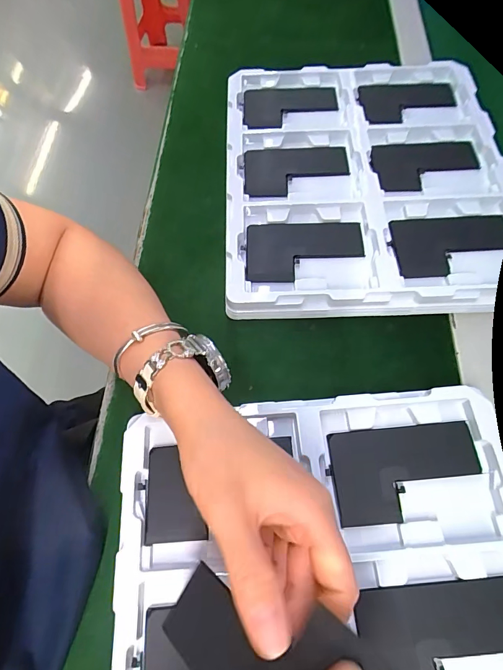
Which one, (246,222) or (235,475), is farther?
(246,222)

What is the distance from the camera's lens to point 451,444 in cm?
28.2

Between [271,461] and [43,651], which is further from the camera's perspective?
[43,651]

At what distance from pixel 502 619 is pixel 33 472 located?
1.045 feet

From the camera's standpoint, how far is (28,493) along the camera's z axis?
24.6 centimetres

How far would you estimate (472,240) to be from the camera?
34.1cm

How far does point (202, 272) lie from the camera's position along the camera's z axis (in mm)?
375

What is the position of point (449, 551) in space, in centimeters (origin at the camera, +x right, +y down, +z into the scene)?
(13.1, 14.3, 24.8)

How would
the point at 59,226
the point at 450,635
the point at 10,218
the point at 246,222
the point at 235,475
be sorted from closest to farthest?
the point at 235,475, the point at 450,635, the point at 10,218, the point at 59,226, the point at 246,222

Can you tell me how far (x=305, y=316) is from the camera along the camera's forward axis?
0.334m

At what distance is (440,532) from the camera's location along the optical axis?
0.844 ft

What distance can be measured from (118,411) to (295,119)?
357mm

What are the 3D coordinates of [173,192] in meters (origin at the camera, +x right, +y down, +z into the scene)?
(-0.087, -0.159, 0.419)

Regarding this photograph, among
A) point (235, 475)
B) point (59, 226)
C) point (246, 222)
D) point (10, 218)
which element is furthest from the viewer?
point (246, 222)

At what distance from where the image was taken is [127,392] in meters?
0.318

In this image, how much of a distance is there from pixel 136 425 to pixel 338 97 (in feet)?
1.348

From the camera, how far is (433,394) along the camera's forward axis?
29.0cm

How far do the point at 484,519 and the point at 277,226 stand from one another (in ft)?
0.935

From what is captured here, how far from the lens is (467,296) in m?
0.316

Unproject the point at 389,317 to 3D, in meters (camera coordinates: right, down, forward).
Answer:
(0.124, -0.015, 0.339)

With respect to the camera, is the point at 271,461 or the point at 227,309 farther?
the point at 227,309

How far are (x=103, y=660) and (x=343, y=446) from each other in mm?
209

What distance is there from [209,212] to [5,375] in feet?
0.817
